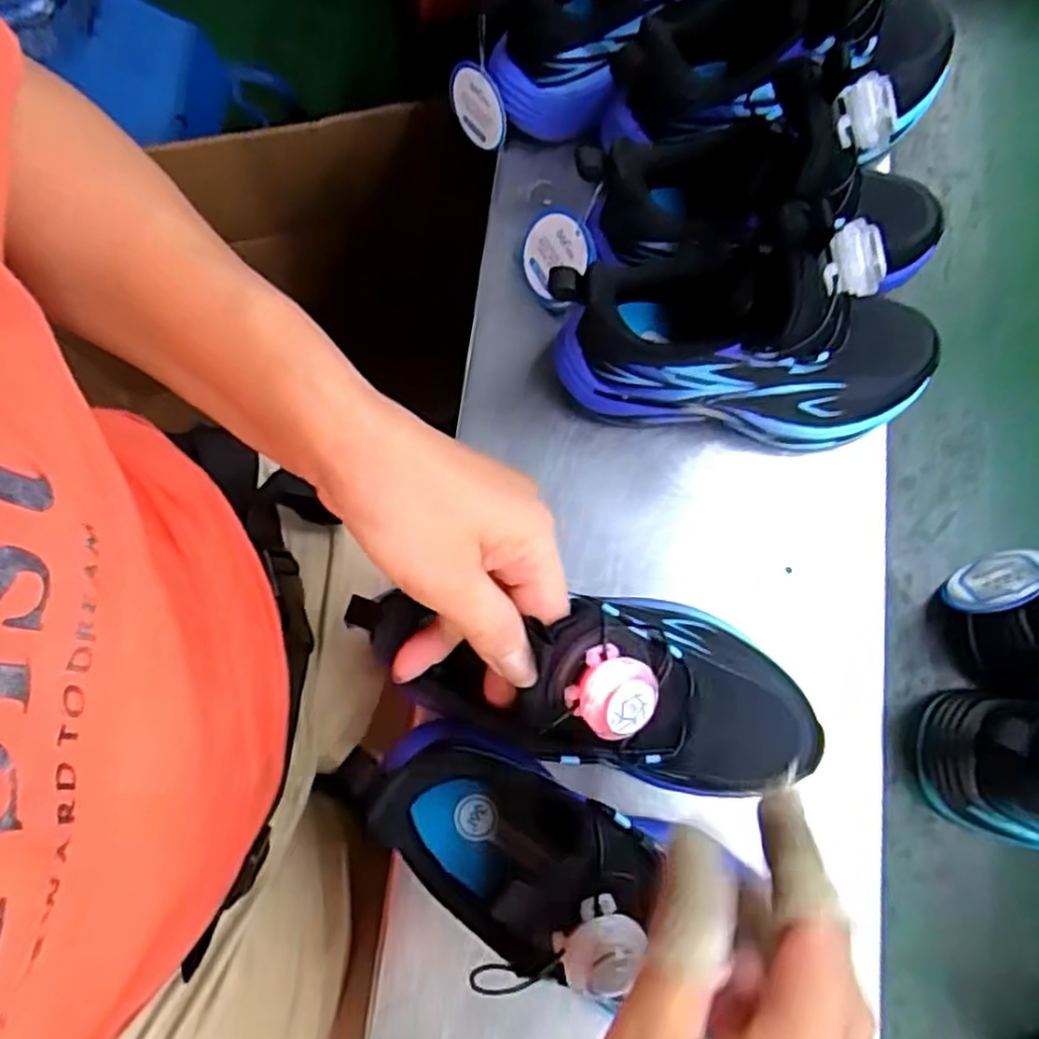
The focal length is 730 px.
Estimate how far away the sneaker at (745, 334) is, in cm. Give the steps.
Opposite edges: (552, 346), (940, 346)
Real size across the line of sight ~ 19.2 cm
Size in pixels = 940 - 552 = 388 px
Depth = focal length * real size / size in pixels = 730 * 19.2 / 388 = 36.1 cm
